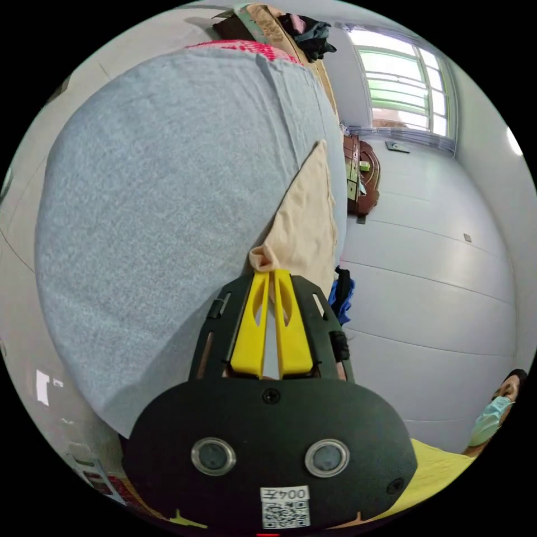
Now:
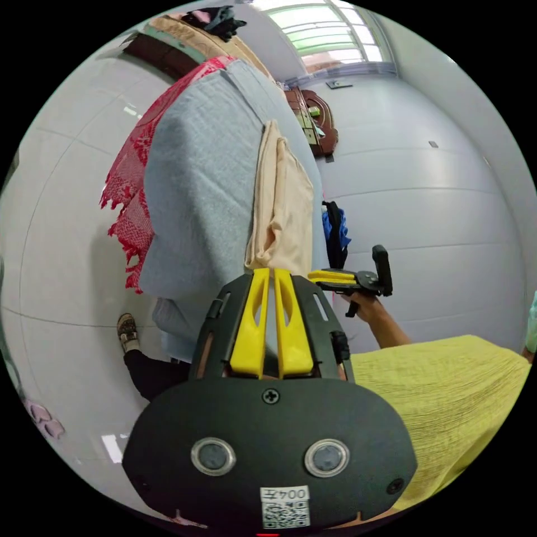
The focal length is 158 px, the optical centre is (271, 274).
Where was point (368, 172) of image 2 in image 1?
[394, 248]
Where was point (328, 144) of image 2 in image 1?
[365, 204]
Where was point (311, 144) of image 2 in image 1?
[350, 198]
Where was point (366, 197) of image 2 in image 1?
[382, 274]
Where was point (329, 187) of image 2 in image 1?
[350, 250]
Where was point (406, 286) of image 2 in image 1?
[386, 379]
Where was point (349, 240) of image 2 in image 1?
[347, 319]
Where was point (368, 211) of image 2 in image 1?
[379, 289]
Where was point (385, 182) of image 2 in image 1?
[407, 264]
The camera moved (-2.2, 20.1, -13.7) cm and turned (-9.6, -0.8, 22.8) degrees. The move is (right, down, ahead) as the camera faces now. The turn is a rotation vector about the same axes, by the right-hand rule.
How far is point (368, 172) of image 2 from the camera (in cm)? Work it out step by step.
In image 1: (394, 248)
Lens distortion: too large to triangulate
Depth by eye: about 162.9 cm
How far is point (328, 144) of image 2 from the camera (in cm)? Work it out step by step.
In image 1: (365, 204)
Lens distortion: too large to triangulate
Depth by eye: about 181.3 cm
